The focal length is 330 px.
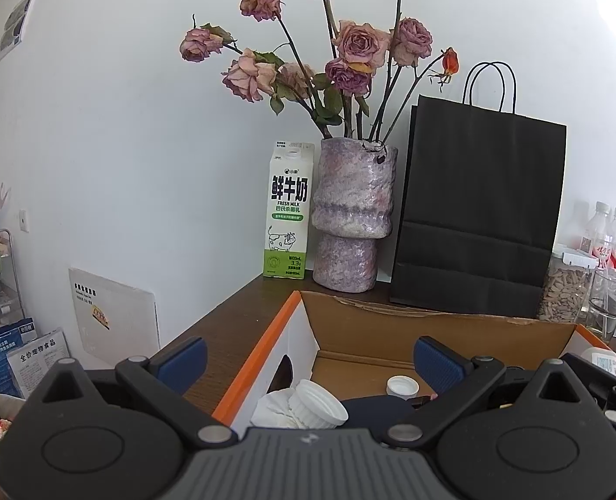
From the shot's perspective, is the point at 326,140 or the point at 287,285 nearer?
the point at 326,140

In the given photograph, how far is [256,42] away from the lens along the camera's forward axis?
0.579 m

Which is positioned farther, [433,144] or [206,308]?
[206,308]

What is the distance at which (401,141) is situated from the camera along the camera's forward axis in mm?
540

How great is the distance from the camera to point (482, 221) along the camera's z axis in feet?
1.462

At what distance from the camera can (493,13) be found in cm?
43.5

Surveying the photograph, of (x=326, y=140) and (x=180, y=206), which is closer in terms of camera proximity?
(x=326, y=140)

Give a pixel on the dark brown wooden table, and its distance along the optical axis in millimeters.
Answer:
[236,316], 412 millimeters

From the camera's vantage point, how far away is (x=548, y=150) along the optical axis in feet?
1.251

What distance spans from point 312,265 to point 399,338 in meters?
0.302

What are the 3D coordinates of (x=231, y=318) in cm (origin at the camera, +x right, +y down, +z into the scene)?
(-9.9, 8.8, 40.7)

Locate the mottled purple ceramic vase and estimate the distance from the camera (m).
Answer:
(351,216), 0.484 m

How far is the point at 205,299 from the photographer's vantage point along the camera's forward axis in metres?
0.749

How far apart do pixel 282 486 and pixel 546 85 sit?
71.0 cm

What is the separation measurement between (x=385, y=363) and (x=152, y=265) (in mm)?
668

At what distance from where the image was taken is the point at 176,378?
0.108m

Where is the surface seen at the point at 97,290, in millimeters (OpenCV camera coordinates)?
(-662, 123, 865)

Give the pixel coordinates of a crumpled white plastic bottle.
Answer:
[301, 405]

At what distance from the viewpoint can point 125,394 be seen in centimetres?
8.0

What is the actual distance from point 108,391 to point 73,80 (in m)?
1.132

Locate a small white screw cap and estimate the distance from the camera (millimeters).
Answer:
(402, 387), 272 millimeters
